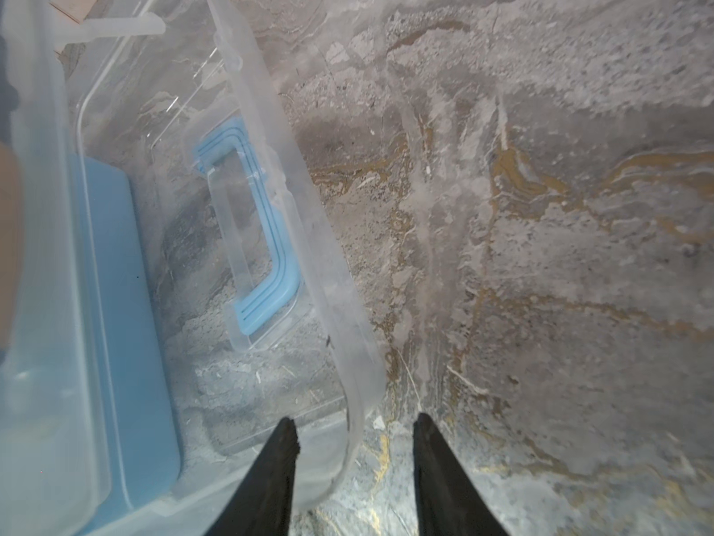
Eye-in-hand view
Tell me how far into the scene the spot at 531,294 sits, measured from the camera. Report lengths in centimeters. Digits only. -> 11.8
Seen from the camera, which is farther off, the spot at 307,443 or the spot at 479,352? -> spot at 307,443
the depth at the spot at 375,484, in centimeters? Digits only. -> 13.9
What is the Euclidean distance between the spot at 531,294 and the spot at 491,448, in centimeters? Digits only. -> 5.8
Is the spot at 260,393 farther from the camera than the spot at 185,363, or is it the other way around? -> spot at 185,363
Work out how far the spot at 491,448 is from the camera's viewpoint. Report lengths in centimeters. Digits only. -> 11.9
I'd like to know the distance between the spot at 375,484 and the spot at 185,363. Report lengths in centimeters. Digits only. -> 14.8
